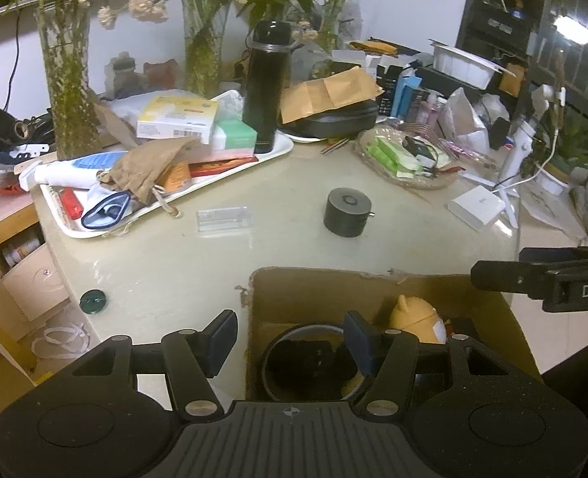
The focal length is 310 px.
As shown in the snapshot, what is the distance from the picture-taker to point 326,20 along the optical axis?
72.6cm

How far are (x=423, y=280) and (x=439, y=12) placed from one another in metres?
1.483

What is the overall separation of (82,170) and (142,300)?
23.3 cm

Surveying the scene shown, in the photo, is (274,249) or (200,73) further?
(200,73)

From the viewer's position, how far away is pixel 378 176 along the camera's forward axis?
54.8 cm

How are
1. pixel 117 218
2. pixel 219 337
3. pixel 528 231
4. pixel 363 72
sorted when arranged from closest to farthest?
pixel 219 337 → pixel 117 218 → pixel 363 72 → pixel 528 231

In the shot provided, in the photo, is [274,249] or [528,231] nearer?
[274,249]

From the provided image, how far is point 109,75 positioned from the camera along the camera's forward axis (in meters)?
0.676

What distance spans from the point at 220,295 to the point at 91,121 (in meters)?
0.364

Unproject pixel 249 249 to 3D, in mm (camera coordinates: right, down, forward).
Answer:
(-52, 12, 358)

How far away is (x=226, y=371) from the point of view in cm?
24.2

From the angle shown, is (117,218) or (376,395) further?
(117,218)

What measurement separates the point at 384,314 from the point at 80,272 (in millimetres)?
329

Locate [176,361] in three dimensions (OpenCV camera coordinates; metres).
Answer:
(-0.034, 0.035, 0.079)

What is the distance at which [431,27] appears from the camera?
43.60 inches

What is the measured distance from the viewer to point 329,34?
0.755 metres

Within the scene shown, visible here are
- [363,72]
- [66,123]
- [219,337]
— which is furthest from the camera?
[363,72]

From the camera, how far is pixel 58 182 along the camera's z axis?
0.356m

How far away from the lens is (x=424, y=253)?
403mm

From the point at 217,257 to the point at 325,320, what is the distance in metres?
0.142

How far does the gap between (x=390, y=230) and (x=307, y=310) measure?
220mm

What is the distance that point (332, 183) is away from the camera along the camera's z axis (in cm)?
50.3

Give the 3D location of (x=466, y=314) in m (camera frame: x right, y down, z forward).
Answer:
(0.187, 0.081, 0.286)
